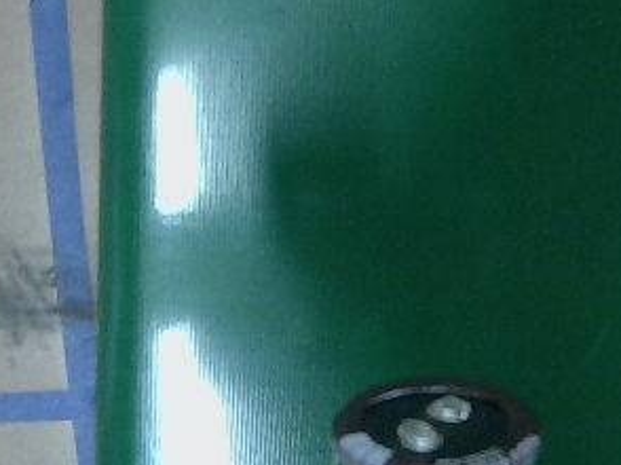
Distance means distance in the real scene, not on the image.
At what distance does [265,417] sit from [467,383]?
0.08 m

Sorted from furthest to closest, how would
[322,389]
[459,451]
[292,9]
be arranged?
[322,389], [292,9], [459,451]

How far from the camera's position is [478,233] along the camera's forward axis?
0.21 m

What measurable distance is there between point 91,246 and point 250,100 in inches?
4.14

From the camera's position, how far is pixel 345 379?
0.22 meters

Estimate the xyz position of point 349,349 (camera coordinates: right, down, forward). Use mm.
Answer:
(9, 26, 220)

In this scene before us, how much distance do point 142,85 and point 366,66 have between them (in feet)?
0.15

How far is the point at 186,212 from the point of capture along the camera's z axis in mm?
213

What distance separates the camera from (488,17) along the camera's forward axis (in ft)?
0.65

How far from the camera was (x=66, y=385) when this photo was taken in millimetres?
305

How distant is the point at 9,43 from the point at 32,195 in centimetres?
4.4

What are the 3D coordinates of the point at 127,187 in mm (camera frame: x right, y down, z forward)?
(-39, -10, 213)

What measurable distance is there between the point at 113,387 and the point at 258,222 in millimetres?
52

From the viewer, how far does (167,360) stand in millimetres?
223

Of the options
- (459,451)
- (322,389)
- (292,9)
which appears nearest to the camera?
(459,451)

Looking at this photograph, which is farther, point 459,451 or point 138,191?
point 138,191

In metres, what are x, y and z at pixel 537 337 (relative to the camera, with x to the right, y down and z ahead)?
(0.051, 0.023, 0.217)

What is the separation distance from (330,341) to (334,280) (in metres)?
0.01

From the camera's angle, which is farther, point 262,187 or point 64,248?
point 64,248

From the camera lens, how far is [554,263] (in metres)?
0.21

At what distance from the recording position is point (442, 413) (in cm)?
15.0

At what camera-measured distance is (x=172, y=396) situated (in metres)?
0.23
